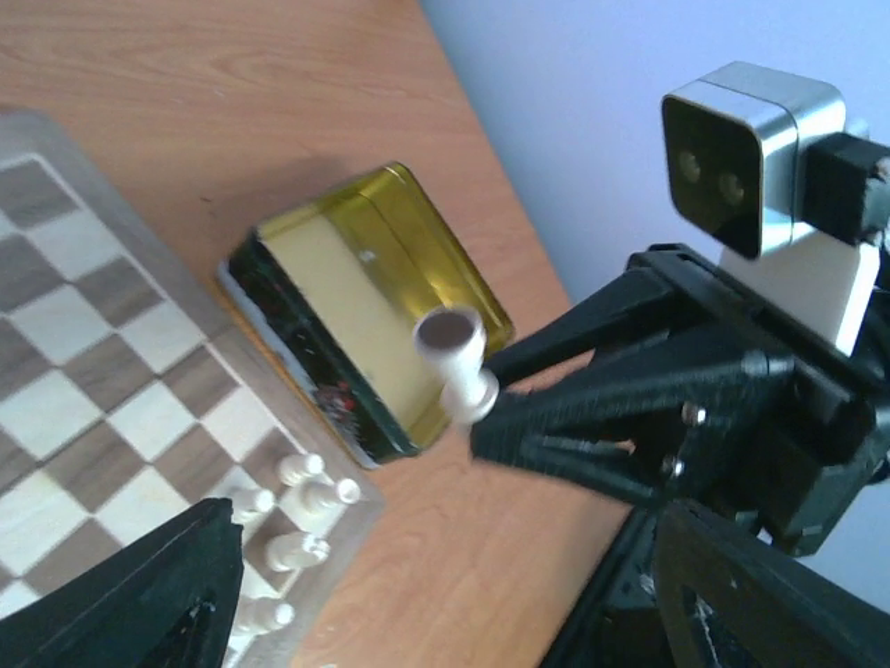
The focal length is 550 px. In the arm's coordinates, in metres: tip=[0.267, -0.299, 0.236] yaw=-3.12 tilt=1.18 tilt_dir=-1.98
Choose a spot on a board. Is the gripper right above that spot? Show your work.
Board: pixel (143, 409)
Where the gripper would land: (74, 616)
Error right in the image ≈ -0.006 m (measured parallel to the ground, though from here the point appears right of the landing spot)
Error up in the image ≈ 0.085 m
Image right, in the arm's axes = (cos(yaw), sin(yaw)) = (cos(-3.12), sin(-3.12)) = (-1.000, -0.022)
Image up, in the arm's axes = (-sin(yaw), cos(yaw)) = (0.022, -1.000)
Move = error right × image right + error up × image up = -0.006 × (-1.000, -0.022) + 0.085 × (0.022, -1.000) = (0.008, -0.085) m
New position = tip + move = (0.267, -0.299) + (0.008, -0.085) = (0.275, -0.384) m
Length of the move = √(0.008² + (-0.085)²) = 0.085 m
Lined up (within 0.02 m)? 0.085 ≥ 0.02, so no
